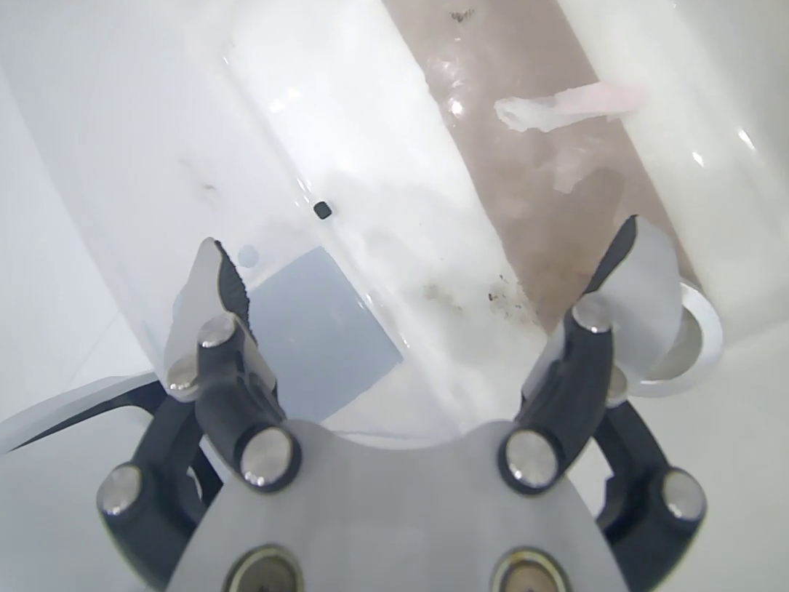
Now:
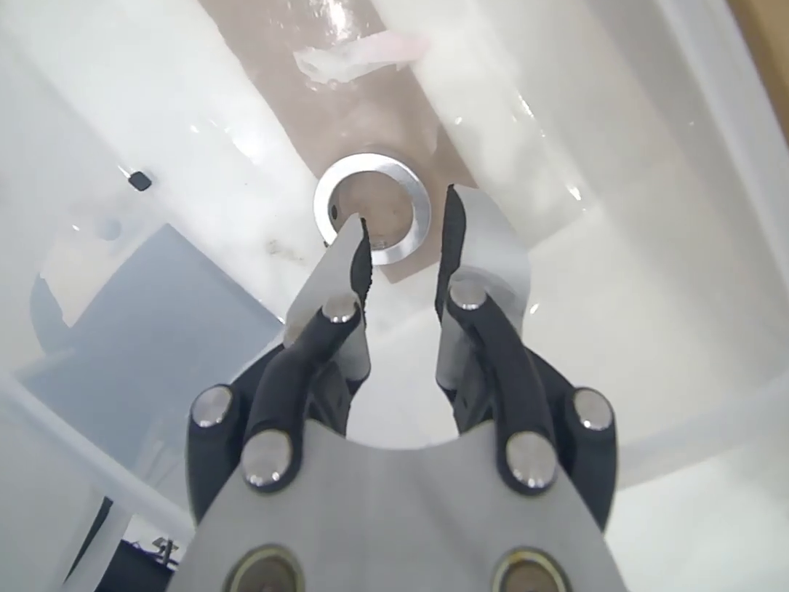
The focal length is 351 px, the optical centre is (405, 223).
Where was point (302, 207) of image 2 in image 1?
[472, 255]
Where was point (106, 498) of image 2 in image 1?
hidden
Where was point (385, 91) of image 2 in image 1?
[589, 142]
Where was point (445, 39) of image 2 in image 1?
[666, 93]
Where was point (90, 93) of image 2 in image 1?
[295, 129]
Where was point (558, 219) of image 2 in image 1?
[785, 305]
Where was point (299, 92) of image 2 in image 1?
[493, 139]
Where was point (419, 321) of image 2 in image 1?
hidden
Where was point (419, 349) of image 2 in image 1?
hidden
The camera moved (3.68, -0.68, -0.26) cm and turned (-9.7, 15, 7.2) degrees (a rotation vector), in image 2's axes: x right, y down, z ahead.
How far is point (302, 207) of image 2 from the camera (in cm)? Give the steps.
Match in image 1: (472, 255)
Lens distortion: small
Without the rotation = (472, 255) rotated by (9.7, -15, -7.2) degrees = (379, 192)
Parallax in x = 379 - 302 = 77 px
Pixels from centre = 379 - 405 = -26 px
Depth = (focal length * move right - pixels from centre * move ahead) / parallax = (351 * 3.68 - (-26) * (-0.26)) / 77 = (1291.68 - 6.76) / 77 = 1284.92 / 77 = 16.7 cm
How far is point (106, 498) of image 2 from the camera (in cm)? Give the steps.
Match in image 1: hidden, so can't triangulate
Depth by eye ~ 32.4 cm
